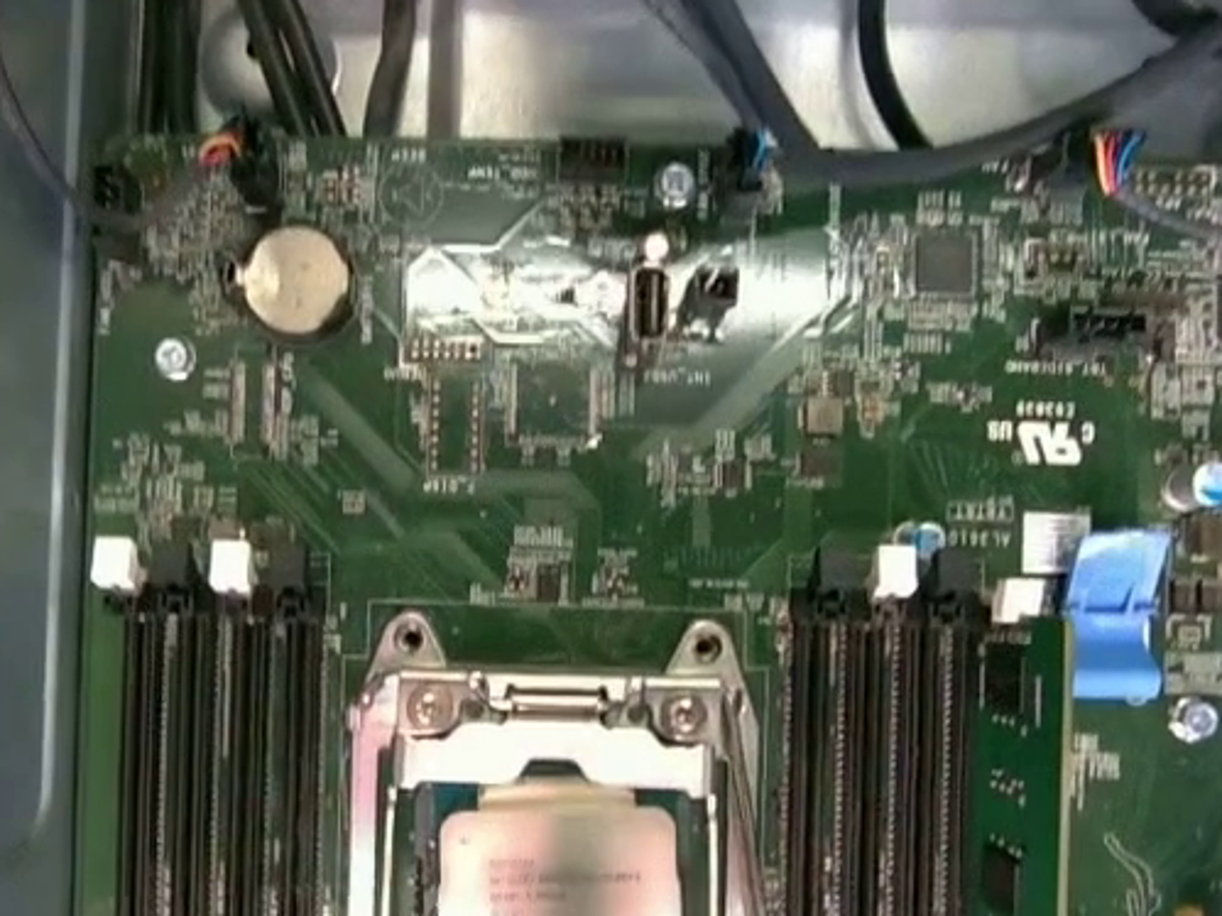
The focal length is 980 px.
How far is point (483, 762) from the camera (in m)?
0.176
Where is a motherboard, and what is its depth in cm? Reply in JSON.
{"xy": [657, 552], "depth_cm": 18.3}
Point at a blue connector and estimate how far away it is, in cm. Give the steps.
Pixel: (1115, 584)
Endpoints: (1109, 698), (1120, 532)
Apparent size = √((1120 − 1109)² + (698 − 532)²) = 166 px
True size ≈ 3.0 cm
Distance from the camera = focal length × true size ÷ apparent size = 980 × 3.0 ÷ 166 = 17.7 cm
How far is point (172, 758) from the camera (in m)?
0.180
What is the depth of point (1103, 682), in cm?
17.6
